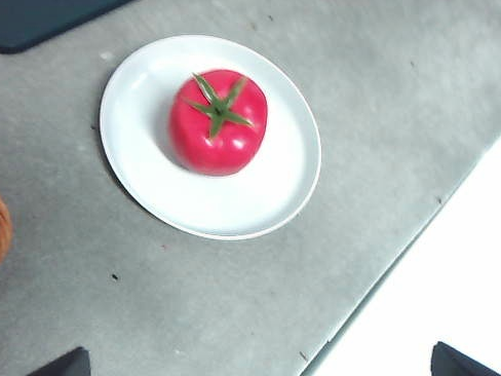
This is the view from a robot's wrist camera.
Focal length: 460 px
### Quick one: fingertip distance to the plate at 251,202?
0.282 meters

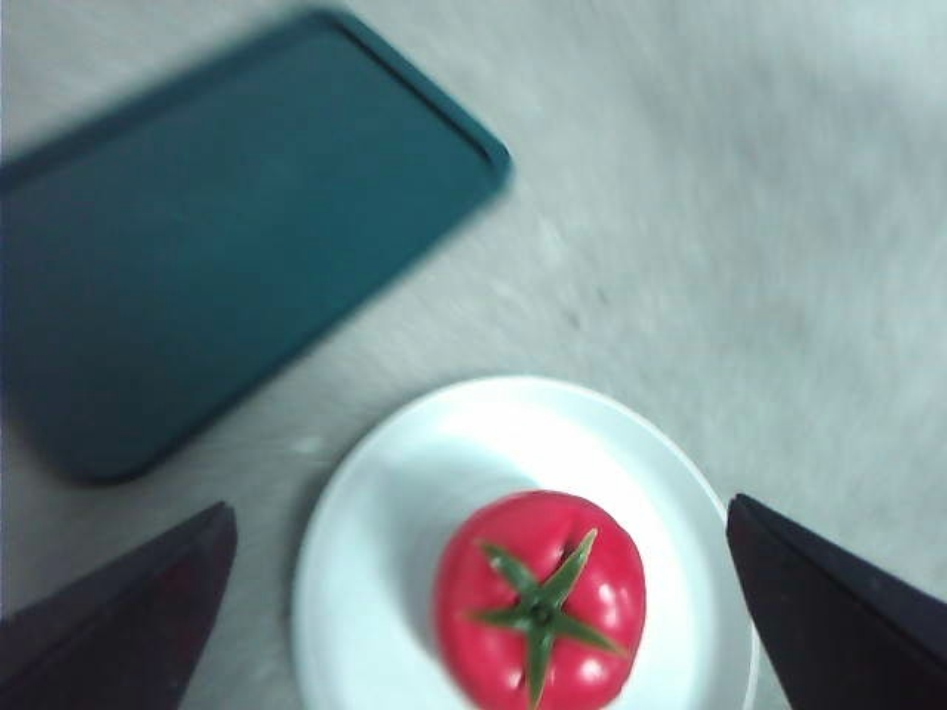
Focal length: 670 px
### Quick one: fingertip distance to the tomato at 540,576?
0.117 meters

